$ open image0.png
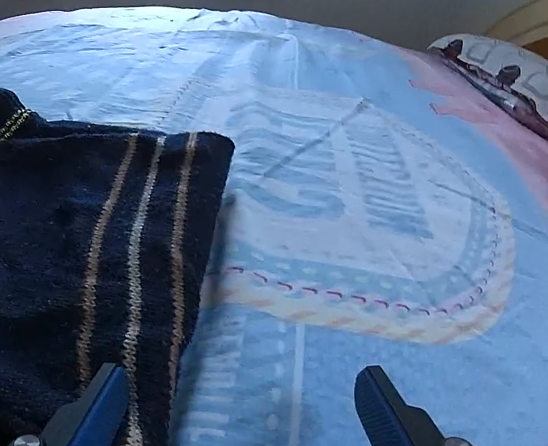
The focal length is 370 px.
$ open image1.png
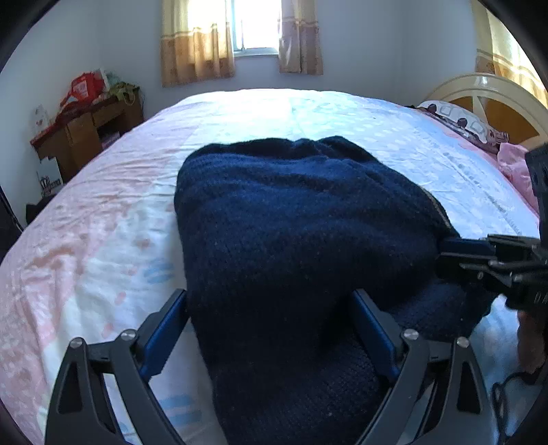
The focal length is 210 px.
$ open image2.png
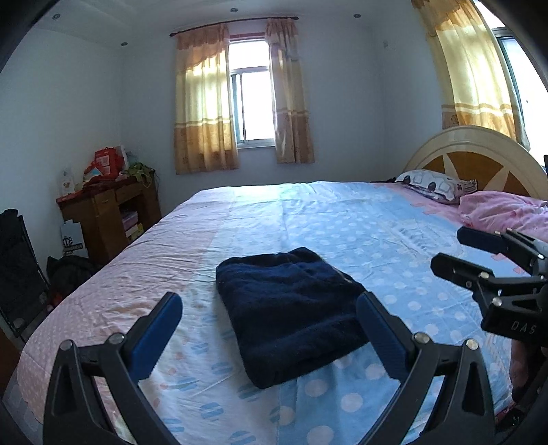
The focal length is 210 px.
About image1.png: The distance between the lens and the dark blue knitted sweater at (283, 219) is 4.6 inches.
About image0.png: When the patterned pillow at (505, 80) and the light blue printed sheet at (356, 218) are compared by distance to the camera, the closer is the light blue printed sheet.
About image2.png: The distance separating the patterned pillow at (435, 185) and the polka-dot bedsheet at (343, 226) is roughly 33.2 inches.
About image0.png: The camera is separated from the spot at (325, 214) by 8.6 inches.
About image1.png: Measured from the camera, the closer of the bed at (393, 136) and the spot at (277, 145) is the spot at (277, 145).
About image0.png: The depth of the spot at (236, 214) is 8.0 inches.
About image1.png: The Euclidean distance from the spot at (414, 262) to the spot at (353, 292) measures 1.9 inches.
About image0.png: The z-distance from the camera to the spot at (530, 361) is 6.0 inches.
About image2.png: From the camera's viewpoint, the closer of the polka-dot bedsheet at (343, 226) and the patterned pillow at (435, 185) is the polka-dot bedsheet.
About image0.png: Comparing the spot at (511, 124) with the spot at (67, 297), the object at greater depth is the spot at (511, 124).
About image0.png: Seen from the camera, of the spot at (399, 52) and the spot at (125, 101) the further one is the spot at (399, 52).
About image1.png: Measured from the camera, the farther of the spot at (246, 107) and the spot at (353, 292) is the spot at (246, 107).
